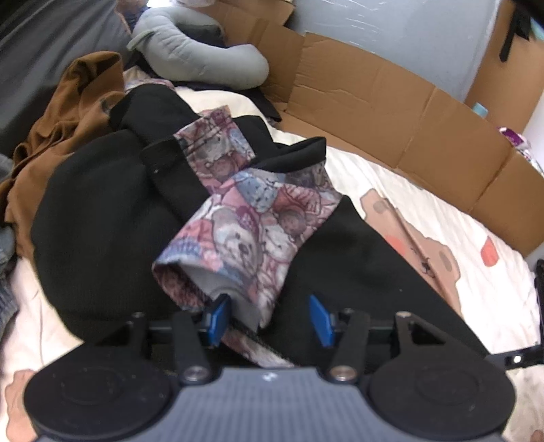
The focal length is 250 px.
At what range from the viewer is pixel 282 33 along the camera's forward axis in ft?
1.323

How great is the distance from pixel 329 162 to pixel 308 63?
0.259m

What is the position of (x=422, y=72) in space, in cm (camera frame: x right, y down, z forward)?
(31.4, -34.3, 35.6)

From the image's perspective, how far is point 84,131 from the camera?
212 millimetres

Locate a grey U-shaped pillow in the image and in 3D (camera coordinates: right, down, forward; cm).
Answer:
(204, 58), at (-10.7, -29.7, 32.1)

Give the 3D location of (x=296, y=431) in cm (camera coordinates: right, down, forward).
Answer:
(0.6, 4.0, 4.1)

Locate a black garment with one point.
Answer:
(112, 221)

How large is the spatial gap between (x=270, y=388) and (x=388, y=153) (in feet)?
1.794

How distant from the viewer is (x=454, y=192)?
435mm

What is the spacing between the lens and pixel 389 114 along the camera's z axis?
1.409ft

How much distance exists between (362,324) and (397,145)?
501mm

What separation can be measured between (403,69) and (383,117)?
0.393 feet

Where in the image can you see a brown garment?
(68,112)

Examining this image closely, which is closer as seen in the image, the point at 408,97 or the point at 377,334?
the point at 377,334

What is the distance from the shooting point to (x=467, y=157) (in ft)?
1.235

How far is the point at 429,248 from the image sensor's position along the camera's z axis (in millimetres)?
321

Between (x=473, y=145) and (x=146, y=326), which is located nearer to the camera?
(x=146, y=326)

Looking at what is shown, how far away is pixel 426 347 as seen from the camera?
0.065m

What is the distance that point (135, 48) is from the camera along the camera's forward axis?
28.8 cm

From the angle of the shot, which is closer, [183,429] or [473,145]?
[183,429]
